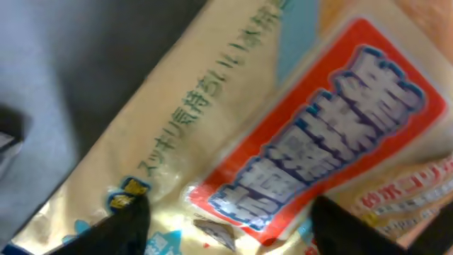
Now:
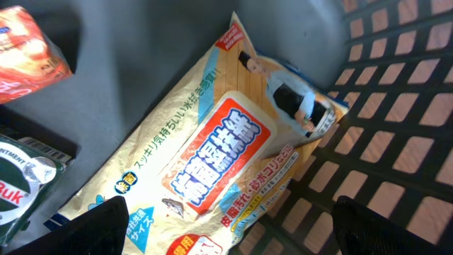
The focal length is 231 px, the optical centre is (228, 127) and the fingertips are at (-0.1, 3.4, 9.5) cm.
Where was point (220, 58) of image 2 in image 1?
out of view
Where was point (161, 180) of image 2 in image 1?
[190, 194]
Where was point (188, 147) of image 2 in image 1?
[247, 137]
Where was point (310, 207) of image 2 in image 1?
out of view
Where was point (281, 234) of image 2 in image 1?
out of view
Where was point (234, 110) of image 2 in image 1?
[369, 50]
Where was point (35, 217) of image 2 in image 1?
out of view
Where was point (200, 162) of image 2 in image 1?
[271, 168]
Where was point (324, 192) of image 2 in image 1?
out of view
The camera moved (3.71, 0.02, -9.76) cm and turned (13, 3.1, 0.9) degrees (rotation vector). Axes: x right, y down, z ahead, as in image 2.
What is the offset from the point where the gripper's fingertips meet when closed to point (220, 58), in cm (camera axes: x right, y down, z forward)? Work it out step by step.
Same point in image 1: out of view, so can't triangulate
Depth ≈ 18.3 cm
Right of the camera = (x - centre x) * depth / focal length = (220 - 228) * 18.3 / 231 = -0.6 cm
Down from the camera = (y - centre y) * depth / focal length = (58 - 127) * 18.3 / 231 = -5.5 cm
From the fingertips = (right, down, depth) - fingertips = (-0.6, -5.5, 18.3) - (-0.1, 3.4, 9.5) = (-0.5, -8.9, 8.8) cm
If I closed now, would that point be between the fingertips? no
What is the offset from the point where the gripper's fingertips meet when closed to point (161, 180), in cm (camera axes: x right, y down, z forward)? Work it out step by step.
Same point in image 1: (190, 194)
Lens distortion: small
Corrected for the turn = (190, 194) rotated by (-13, -3.1, -0.9) degrees = (174, 258)
Parallax in y = 258 - 180 = 78 px
Pixels from centre = 258 - 127 = 131 px
Depth = (focal length * move down - pixels from centre * move ahead) / parallax = (231 * 0.02 - 131 * (-9.76)) / 78 = (4.62 - (-1278.56)) / 78 = 1283.18 / 78 = 16.5 cm
Right of the camera = (x - centre x) * depth / focal length = (161 - 228) * 16.5 / 231 = -4.8 cm
Down from the camera = (y - centre y) * depth / focal length = (180 - 127) * 16.5 / 231 = 3.8 cm
From the fingertips = (right, down, depth) - fingertips = (-4.8, 3.8, 16.5) - (-0.1, 3.4, 9.5) = (-4.7, 0.4, 7.0) cm
If I closed now, would that point be between the fingertips? no
